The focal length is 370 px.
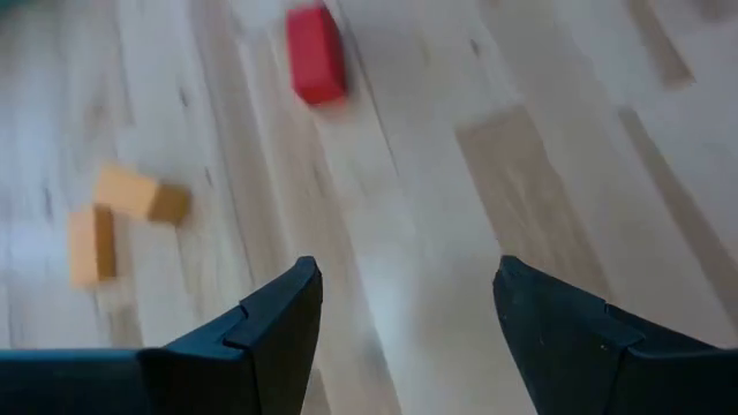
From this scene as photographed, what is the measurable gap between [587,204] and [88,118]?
40.8cm

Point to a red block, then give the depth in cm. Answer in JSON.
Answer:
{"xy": [316, 69], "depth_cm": 24.2}

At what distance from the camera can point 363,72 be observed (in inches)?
10.58

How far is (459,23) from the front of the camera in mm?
256

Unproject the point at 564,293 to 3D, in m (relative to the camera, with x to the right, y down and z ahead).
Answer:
(0.041, 0.017, 0.079)

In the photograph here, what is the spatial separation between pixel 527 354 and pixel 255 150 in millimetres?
244

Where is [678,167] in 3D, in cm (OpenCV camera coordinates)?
(17.1, -2.4, 20.6)

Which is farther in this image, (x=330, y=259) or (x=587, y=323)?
(x=330, y=259)

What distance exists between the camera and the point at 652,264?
20.1 centimetres

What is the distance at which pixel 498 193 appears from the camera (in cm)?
22.9

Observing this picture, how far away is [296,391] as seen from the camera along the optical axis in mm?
82

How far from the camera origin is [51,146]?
1.116 feet

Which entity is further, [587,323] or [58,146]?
[58,146]

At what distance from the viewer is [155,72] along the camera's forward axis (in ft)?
1.06

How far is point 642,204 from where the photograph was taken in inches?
8.15

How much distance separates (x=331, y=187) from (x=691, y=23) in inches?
9.39

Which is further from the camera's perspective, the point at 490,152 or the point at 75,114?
the point at 75,114

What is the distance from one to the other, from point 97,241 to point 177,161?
0.281 feet
